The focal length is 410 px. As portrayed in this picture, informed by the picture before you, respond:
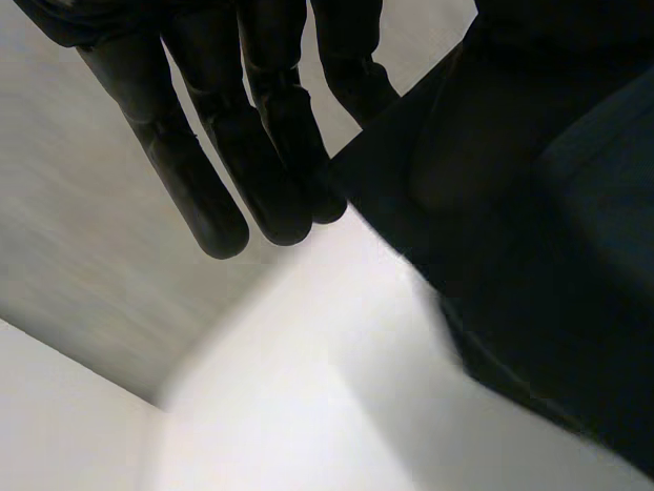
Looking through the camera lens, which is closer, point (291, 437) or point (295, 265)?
point (291, 437)

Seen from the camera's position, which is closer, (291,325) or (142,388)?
(291,325)

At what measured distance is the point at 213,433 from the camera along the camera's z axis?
48.9 cm

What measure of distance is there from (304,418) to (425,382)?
133 mm

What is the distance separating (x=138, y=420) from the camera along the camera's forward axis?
1.930 ft

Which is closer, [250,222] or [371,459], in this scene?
[371,459]

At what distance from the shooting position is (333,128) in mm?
639

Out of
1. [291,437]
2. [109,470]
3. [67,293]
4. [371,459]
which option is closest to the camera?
[371,459]

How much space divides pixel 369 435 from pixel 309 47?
0.52 m

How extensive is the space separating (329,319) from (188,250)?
0.27 m

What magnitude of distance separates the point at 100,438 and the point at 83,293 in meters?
0.20

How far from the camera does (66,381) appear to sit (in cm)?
55.3

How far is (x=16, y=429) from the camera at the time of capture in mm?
436

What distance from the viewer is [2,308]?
0.56 meters

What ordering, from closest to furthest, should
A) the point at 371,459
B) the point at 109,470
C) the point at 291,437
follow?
1. the point at 371,459
2. the point at 291,437
3. the point at 109,470

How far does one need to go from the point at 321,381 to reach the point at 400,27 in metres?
0.53

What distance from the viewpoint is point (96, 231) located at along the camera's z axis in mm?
575

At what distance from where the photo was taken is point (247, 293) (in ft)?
2.18

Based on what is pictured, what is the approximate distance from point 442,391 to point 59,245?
1.759 feet

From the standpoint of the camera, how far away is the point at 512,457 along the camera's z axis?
233 mm

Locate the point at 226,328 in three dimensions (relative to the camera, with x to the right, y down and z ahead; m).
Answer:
(-0.163, 0.135, 0.668)

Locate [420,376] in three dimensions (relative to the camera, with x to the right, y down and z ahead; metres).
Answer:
(0.073, 0.103, 0.321)

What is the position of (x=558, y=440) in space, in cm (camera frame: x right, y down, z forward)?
(12.8, 10.8, 22.4)
